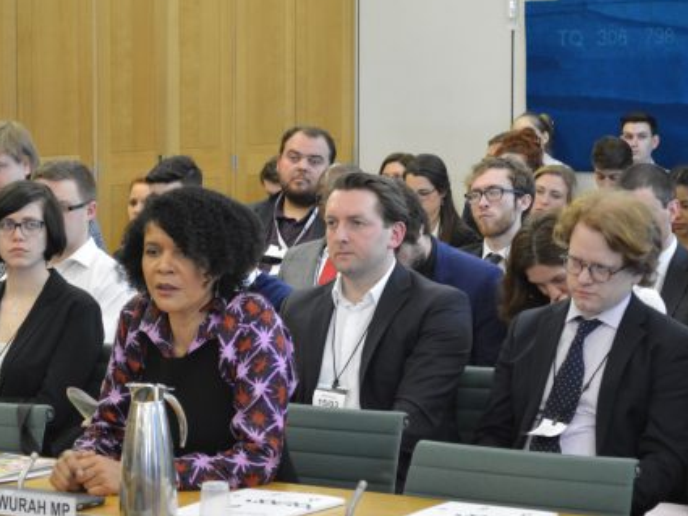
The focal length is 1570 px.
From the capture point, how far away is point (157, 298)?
3.50 m

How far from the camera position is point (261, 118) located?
1137 cm

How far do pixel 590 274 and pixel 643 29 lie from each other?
7553mm

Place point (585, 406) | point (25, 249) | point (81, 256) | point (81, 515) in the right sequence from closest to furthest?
point (81, 515) < point (585, 406) < point (25, 249) < point (81, 256)

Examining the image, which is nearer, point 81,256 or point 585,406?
point 585,406

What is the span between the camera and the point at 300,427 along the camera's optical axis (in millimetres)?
4013

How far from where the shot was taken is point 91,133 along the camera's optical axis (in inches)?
405

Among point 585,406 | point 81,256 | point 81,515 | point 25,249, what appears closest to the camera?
point 81,515

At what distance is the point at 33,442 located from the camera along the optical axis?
4145 mm

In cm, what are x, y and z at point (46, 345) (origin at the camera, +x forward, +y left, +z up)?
(481, 92, -27)

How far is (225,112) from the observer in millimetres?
11163

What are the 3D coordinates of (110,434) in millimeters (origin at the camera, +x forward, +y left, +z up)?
(3577, 534, -405)

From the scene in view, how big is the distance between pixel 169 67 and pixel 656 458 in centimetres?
725

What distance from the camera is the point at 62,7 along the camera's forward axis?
10.0 m

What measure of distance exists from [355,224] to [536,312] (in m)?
0.66

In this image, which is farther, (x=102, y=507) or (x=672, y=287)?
(x=672, y=287)

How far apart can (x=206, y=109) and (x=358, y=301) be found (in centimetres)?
653

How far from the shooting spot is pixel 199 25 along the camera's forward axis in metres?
10.9

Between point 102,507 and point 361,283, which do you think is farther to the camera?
point 361,283

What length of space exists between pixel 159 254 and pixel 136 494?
658 millimetres

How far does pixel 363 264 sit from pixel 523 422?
29.9 inches

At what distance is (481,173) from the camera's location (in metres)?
6.46

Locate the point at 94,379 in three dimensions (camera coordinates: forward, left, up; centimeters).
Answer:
(484, 77, -38)
